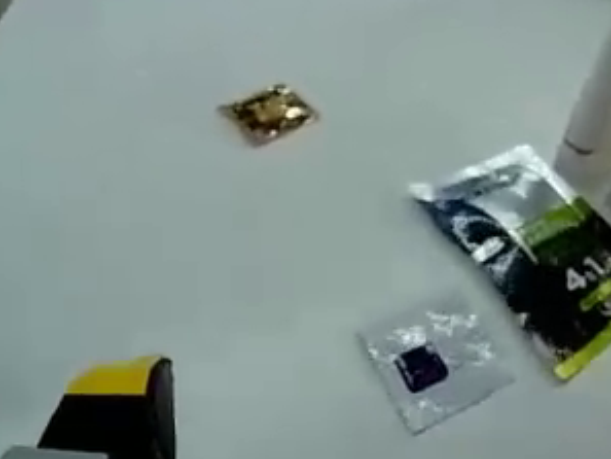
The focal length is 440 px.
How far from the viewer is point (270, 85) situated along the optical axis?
371mm

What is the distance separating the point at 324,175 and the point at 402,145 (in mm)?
69

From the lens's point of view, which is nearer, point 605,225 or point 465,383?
point 465,383

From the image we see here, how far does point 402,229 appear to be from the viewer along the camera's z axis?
267 millimetres

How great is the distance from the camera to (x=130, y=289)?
0.795 feet

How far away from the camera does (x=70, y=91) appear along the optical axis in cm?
37.8

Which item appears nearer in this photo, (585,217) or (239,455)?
(239,455)

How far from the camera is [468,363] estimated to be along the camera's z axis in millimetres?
208

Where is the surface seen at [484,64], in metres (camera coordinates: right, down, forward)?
(0.183, -0.171, 0.403)

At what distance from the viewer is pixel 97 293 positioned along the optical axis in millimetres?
240

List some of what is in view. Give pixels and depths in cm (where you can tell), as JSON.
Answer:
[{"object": "dark-and-green sachet", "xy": [546, 256], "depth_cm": 24.2}, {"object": "small clear packet", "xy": [435, 361]}, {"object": "white table", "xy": [114, 186], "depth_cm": 29.4}, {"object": "little gold packet", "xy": [268, 110], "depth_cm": 34.8}]

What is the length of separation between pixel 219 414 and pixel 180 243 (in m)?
0.11

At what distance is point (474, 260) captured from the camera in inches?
9.73

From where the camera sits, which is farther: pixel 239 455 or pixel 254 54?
pixel 254 54

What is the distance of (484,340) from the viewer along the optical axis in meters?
0.21

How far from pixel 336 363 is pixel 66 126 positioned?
0.998ft

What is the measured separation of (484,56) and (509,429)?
0.38 m

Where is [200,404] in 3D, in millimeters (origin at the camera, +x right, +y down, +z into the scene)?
(-55, 86, 201)
